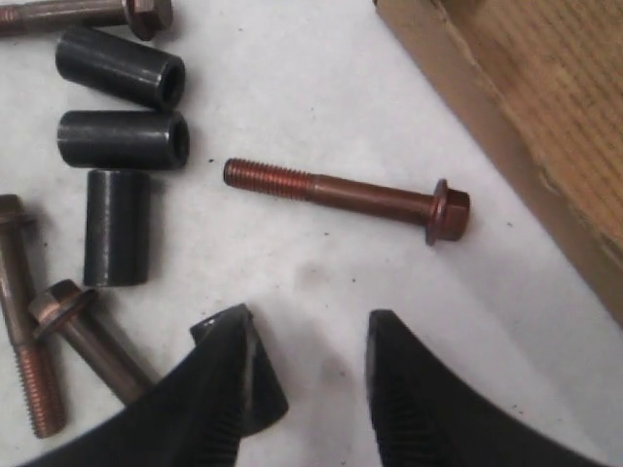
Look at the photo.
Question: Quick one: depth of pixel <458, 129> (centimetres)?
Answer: approximately 15.3 cm

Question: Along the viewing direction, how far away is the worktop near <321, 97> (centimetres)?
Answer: approximately 15.6 cm

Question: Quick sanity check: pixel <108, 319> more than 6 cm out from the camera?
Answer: yes

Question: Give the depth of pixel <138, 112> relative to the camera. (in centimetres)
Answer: approximately 14.4 cm

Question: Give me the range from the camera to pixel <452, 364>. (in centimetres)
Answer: approximately 14.8 cm

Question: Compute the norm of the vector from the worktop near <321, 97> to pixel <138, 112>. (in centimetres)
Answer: approximately 5.7 cm

